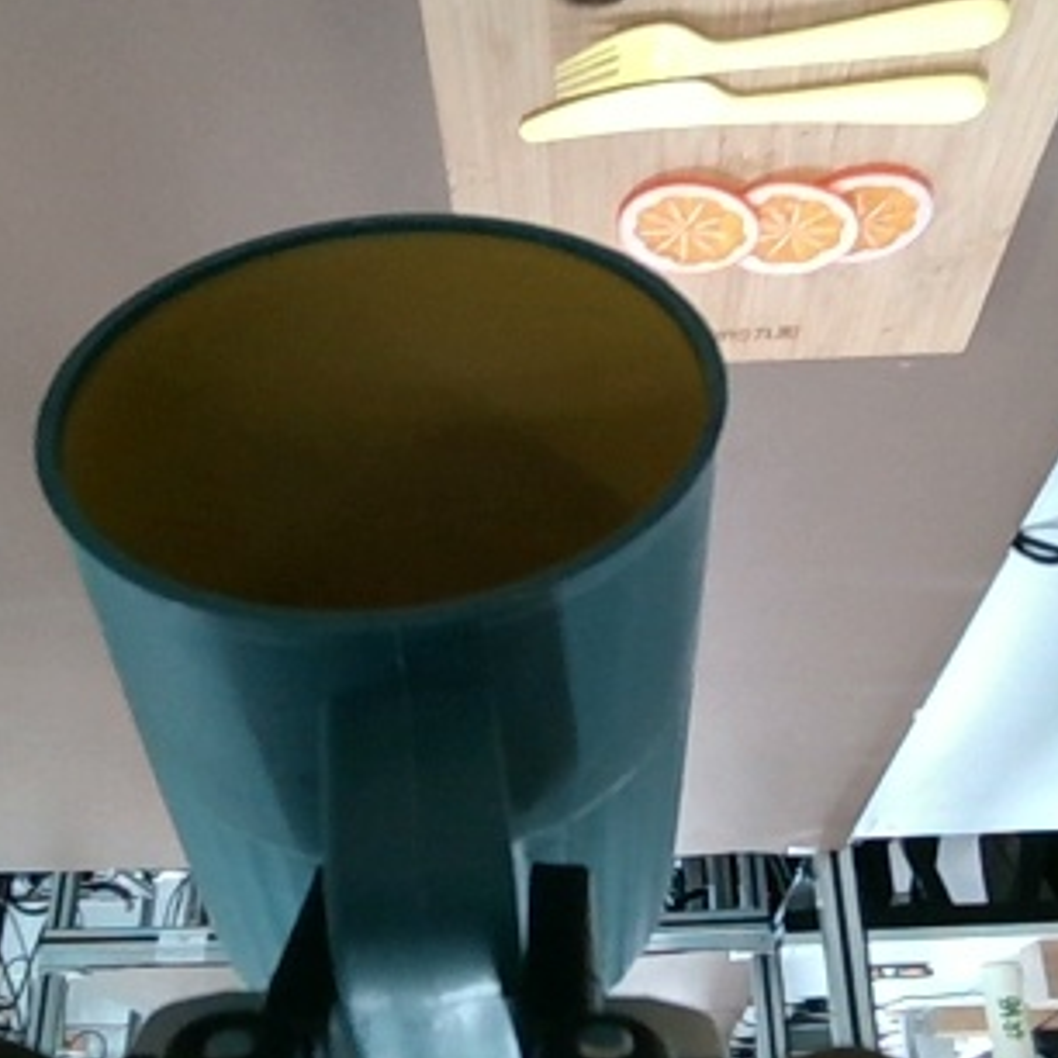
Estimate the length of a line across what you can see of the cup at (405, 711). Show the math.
Actual span ≈ 6.8 cm
Edges: (170, 804), (695, 599)
Span in the image = √((695 - 170)² + (804 - 599)²) = 564 px
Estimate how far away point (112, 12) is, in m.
0.480
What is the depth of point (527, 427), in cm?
19.9
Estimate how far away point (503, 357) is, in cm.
19.5
